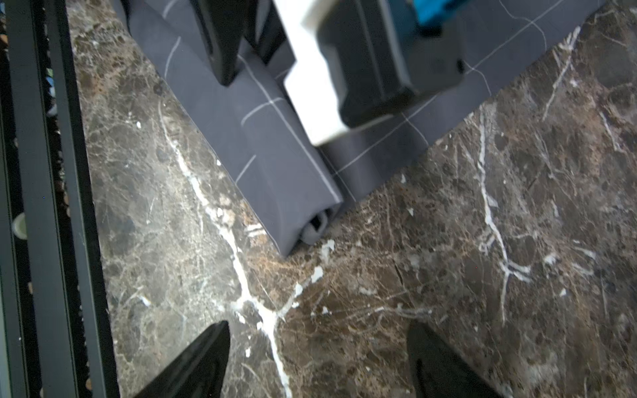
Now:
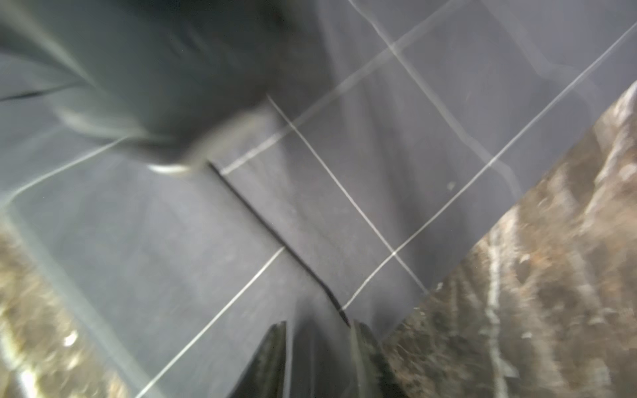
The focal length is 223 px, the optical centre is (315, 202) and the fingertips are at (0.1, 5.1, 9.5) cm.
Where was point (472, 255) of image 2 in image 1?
[467, 130]
